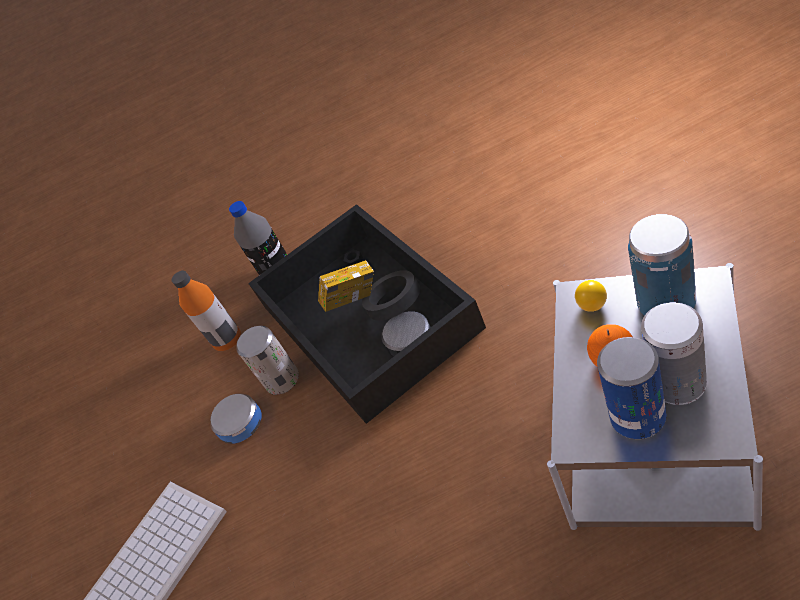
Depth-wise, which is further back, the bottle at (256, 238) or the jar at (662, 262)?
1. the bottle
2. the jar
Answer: 1.
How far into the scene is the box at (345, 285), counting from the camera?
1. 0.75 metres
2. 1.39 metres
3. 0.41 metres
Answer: 2.
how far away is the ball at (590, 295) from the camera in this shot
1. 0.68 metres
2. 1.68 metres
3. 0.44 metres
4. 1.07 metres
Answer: 4.
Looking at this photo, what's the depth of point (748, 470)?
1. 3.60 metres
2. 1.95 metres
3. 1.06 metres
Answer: 3.
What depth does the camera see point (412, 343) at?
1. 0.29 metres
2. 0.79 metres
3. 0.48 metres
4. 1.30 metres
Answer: 4.
